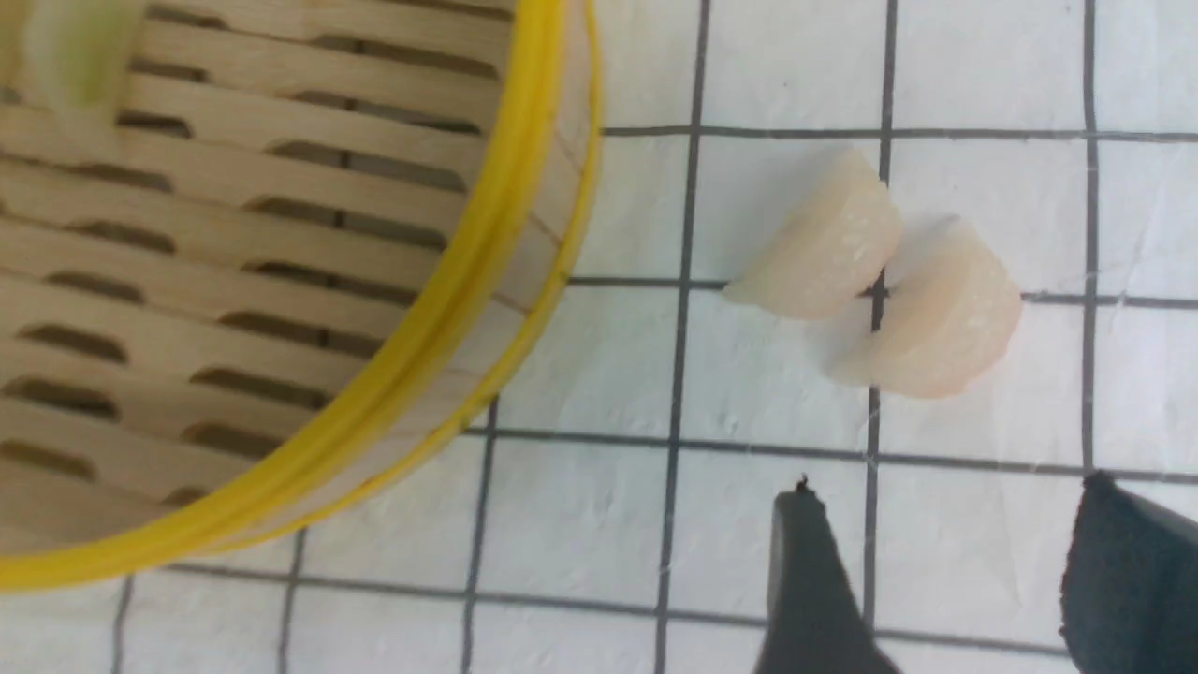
I'd like to know the width of the whitish dumpling at pixel (821, 263). (Unit: inches) Format: JSON

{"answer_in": 1.0}

How far is the whitish dumpling at pixel (821, 263) from me, looking through this camera? (Unit: inches) Format: JSON

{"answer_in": 8.7}

Actual length of the whitish dumpling at pixel (821, 263), please. (Unit: inches) Format: JSON

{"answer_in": 1.7}

